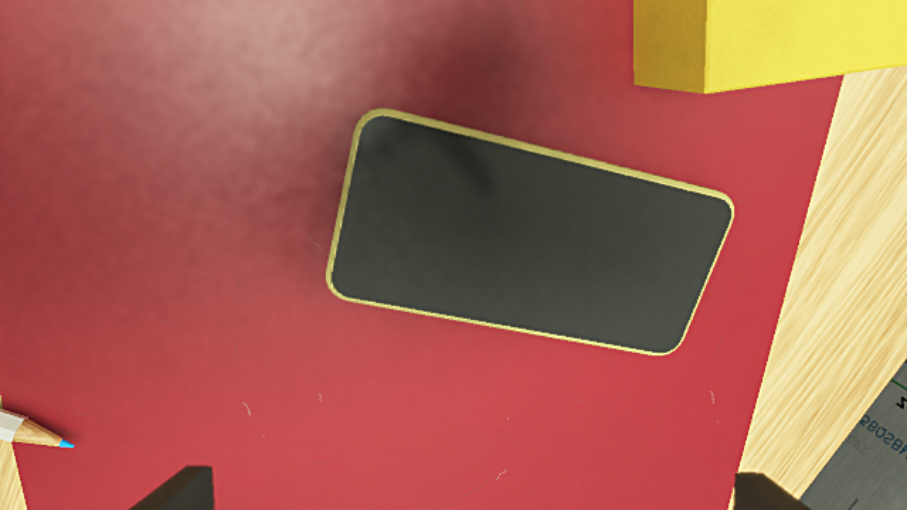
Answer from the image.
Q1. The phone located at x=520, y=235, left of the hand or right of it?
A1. Right

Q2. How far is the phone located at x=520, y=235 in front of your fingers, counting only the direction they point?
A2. 11.0 cm

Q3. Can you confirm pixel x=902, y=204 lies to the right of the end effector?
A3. Yep

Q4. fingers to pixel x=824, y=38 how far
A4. 15.3 cm

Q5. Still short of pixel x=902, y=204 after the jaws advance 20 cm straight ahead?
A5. Nope

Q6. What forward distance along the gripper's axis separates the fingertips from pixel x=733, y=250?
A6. 13.5 cm

